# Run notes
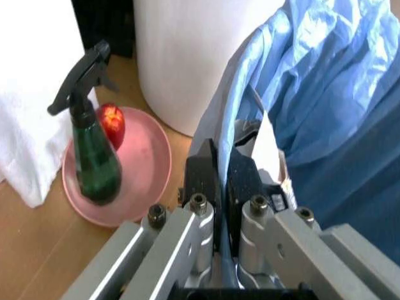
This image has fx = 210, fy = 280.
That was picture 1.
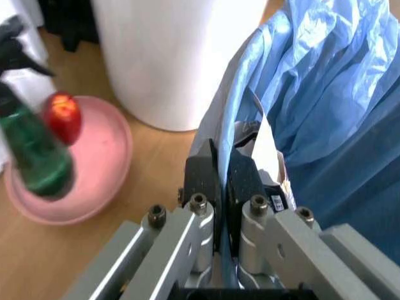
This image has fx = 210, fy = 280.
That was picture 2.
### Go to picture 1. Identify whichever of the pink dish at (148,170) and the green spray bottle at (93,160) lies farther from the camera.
Ranking the pink dish at (148,170) and the green spray bottle at (93,160) by depth, the farther comes out as the pink dish.

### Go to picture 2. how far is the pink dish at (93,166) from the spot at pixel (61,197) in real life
From the spot at pixel (61,197) to the pink dish at (93,166) it is 64 mm.

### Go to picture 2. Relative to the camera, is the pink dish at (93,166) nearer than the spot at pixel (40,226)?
No

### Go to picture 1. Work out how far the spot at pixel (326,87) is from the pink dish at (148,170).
The distance from the spot at pixel (326,87) to the pink dish at (148,170) is 341 mm.

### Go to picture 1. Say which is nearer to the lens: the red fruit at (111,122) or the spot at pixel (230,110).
Between the red fruit at (111,122) and the spot at pixel (230,110), the one closer to the camera is the spot at pixel (230,110).

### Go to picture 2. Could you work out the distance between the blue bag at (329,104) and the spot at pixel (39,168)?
The distance of the blue bag at (329,104) from the spot at pixel (39,168) is about 379 mm.

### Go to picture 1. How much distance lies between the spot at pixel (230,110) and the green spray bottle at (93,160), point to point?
distance from the spot at pixel (230,110) to the green spray bottle at (93,160) is roughly 278 mm

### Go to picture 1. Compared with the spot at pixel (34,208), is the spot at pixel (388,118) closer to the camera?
Yes

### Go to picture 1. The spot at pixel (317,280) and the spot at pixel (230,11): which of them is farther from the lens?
Between the spot at pixel (317,280) and the spot at pixel (230,11), the more distant from the lens is the spot at pixel (230,11).

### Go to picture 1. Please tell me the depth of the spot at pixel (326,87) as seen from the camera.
From the lens, the spot at pixel (326,87) is about 185 mm away.

